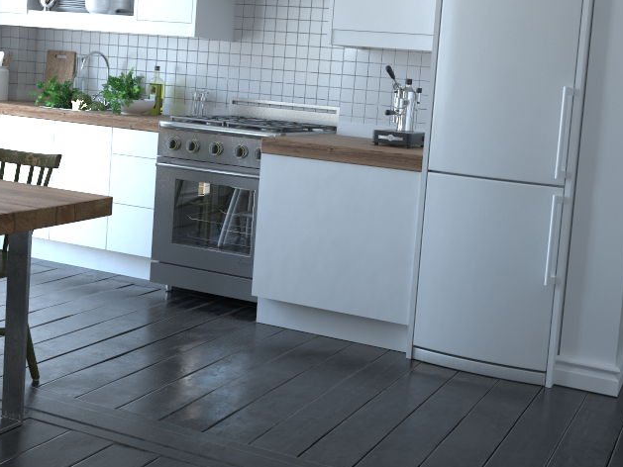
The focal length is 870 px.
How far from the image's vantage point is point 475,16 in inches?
135

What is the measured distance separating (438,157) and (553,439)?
1.22m

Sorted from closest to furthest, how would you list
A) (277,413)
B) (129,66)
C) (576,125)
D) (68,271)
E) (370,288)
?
1. (277,413)
2. (576,125)
3. (370,288)
4. (68,271)
5. (129,66)

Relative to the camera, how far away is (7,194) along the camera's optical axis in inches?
113

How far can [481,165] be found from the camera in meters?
3.50

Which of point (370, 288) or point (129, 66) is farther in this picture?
point (129, 66)

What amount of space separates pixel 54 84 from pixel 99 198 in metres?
2.36

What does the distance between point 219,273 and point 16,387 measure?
162 centimetres

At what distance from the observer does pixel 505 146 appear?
344 cm

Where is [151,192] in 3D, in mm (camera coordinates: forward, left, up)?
(4708, 846, 223)

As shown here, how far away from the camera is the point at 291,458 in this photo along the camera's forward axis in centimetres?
275

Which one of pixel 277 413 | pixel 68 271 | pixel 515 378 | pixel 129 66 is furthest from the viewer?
pixel 129 66

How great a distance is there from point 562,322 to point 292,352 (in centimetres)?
113

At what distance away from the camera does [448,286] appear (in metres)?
3.64

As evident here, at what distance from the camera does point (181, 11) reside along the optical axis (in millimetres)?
4633

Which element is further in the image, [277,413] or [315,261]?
[315,261]

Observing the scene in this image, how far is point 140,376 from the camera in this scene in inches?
133

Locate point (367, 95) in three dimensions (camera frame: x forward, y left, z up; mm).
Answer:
(4461, -291, 714)

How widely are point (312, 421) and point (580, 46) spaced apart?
173cm

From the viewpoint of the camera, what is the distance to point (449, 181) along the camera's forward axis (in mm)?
3579

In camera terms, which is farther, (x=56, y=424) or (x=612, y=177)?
(x=612, y=177)

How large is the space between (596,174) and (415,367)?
109 centimetres

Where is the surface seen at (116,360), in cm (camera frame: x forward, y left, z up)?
(356, 76, -49)
